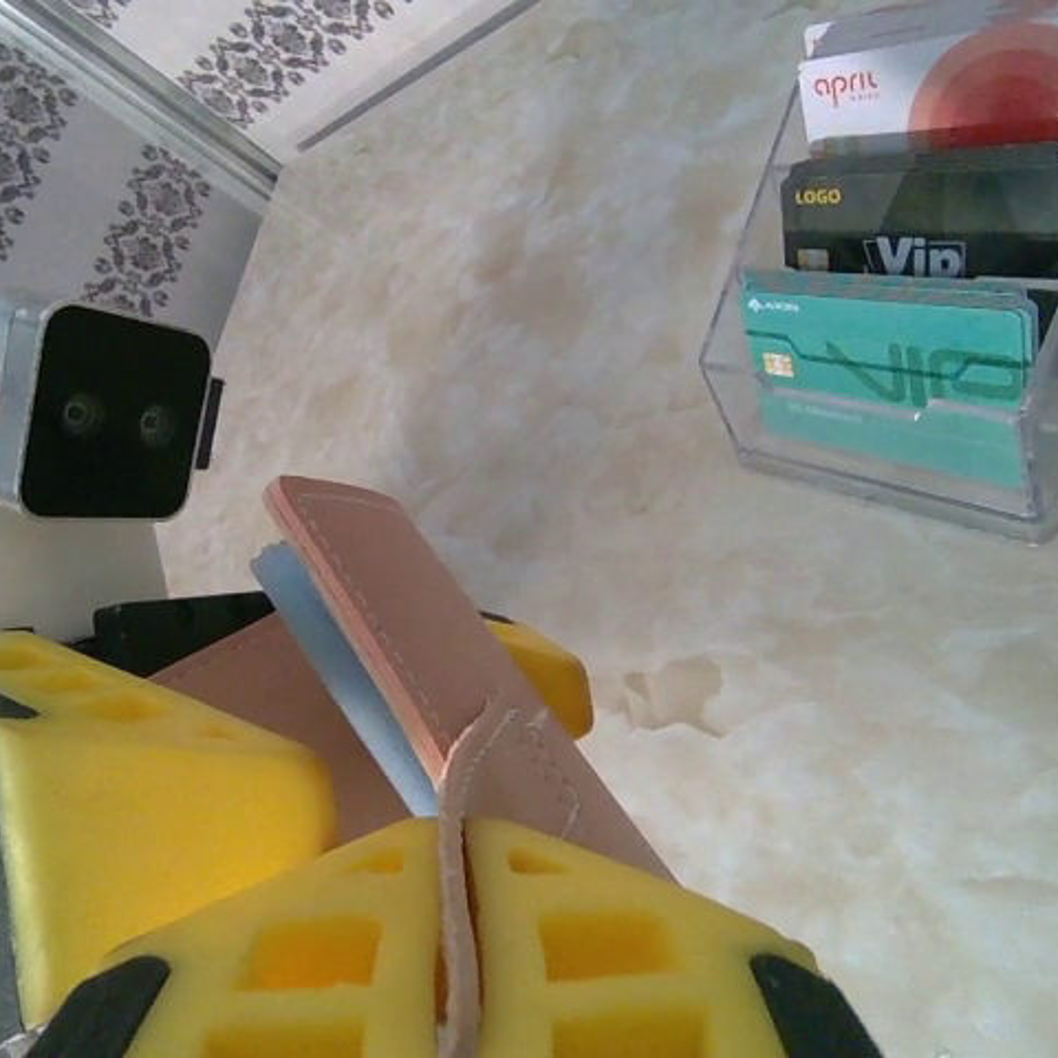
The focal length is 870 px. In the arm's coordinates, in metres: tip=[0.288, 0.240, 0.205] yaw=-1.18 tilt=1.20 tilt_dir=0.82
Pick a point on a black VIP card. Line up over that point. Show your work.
Black VIP card: pixel (979, 210)
Going straight down, the gripper lands at: (1022, 977)
Gap right in the picture ≈ 0.064 m (as if seen from straight overhead; perspective puts the point's pixel left of the landing spot)
Gap up in the picture ≈ 0.174 m
Picture right, in the arm's axes = (cos(yaw), sin(yaw)) = (cos(-1.18), sin(-1.18)) = (0.381, -0.925)
Picture up, in the arm's axes = (-sin(yaw), cos(yaw)) = (0.925, 0.381)
Move = gap right × picture right + gap up × picture up = 0.064 × (0.381, -0.925) + 0.174 × (0.925, 0.381) = (0.185, 0.007) m
Goal = tip + move = (0.288, 0.240) + (0.185, 0.007) = (0.473, 0.247) m
Length of the move = √(0.185² + 0.007²) = 0.185 m
Lined up to begin with (within 0.02 m)? 0.185 ≥ 0.02, so no
